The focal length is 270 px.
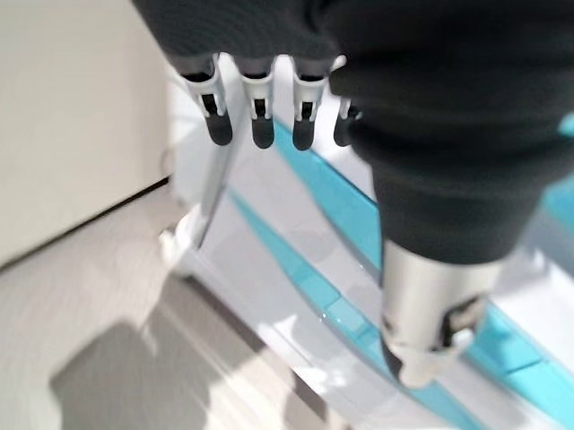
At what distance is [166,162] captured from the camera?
540 millimetres

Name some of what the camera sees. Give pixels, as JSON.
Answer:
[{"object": "blue fronts", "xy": [338, 297]}]
